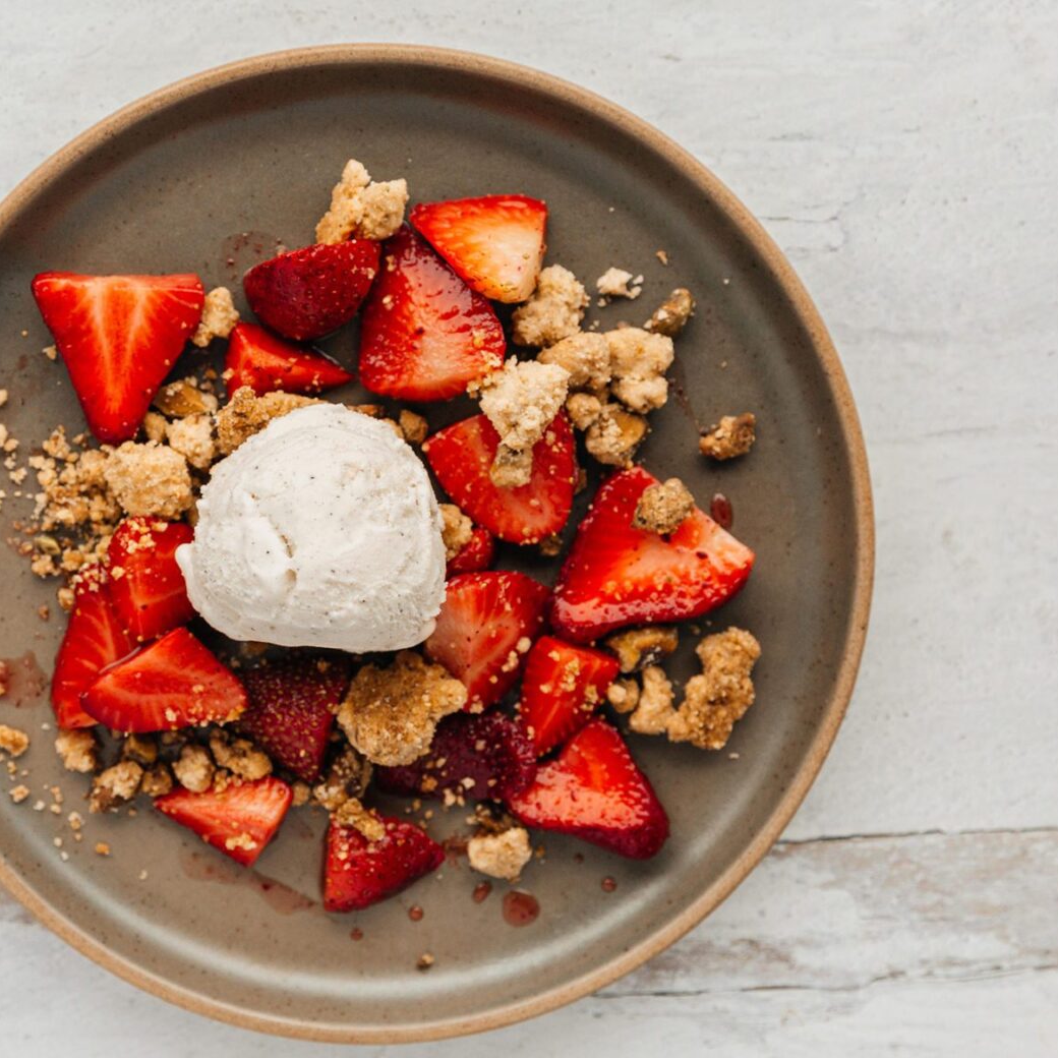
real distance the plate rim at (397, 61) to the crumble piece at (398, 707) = 5.7 inches.
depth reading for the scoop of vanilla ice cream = 12.5 inches.
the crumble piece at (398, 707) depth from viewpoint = 13.2 inches.
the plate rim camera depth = 13.2 inches.
